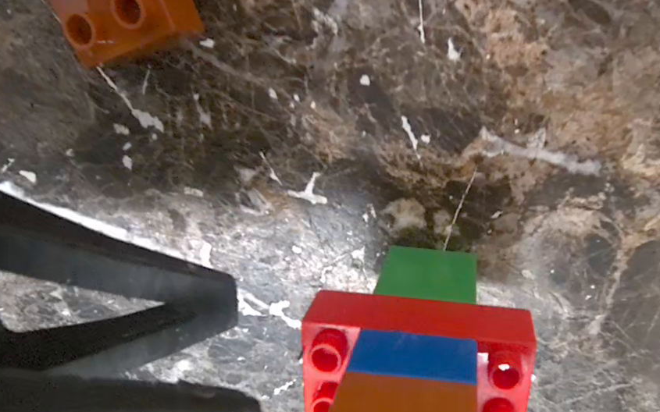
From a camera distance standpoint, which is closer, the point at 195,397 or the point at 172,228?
the point at 195,397

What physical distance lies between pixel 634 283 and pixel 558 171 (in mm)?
50

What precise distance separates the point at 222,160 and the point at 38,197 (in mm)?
73

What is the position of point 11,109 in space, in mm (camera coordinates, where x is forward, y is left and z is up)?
(215, 106, 28)

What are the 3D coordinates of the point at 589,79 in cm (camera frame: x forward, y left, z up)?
(16.1, -8.3, 3.8)

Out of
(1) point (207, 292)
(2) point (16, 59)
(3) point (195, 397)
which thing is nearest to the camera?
(3) point (195, 397)

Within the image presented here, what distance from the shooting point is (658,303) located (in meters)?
0.173

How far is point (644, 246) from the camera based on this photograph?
16.9 centimetres

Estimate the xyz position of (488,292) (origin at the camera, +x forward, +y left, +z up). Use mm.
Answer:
(188, -60, -30)

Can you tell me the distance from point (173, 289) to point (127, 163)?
2.95 inches

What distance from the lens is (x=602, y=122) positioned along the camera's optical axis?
0.163 m

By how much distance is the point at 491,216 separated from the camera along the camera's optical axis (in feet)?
0.591

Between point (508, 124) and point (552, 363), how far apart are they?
89 mm

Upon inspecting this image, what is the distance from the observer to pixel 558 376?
0.624 feet

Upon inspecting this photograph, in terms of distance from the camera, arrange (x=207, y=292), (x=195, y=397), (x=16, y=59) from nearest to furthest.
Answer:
(x=195, y=397) → (x=207, y=292) → (x=16, y=59)

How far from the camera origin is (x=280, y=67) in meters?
0.186

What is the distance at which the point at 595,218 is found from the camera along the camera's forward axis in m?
0.171

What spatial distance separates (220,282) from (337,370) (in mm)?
40

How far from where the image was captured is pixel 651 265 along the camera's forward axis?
0.557 feet

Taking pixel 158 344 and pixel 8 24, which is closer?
pixel 158 344

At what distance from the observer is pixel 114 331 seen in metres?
0.161

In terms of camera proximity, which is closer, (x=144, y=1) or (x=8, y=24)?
(x=144, y=1)

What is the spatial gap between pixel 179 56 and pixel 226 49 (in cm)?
1.6
